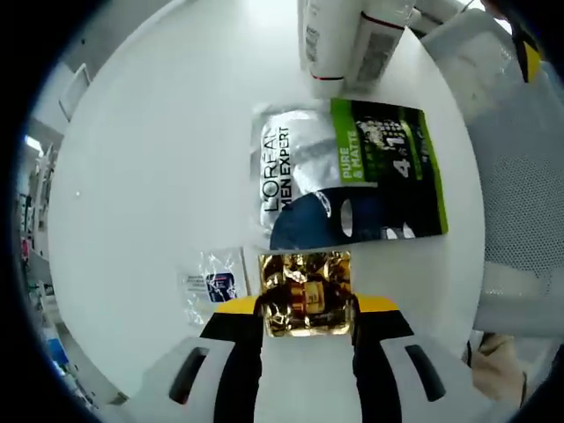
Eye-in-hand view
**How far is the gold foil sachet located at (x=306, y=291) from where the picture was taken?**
0.12 m.

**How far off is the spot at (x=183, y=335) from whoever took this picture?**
0.12 m.

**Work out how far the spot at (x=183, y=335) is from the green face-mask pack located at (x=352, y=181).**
0.19 m.

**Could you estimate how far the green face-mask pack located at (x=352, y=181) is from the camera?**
0.12 m.

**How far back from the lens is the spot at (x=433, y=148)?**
0.13 m.

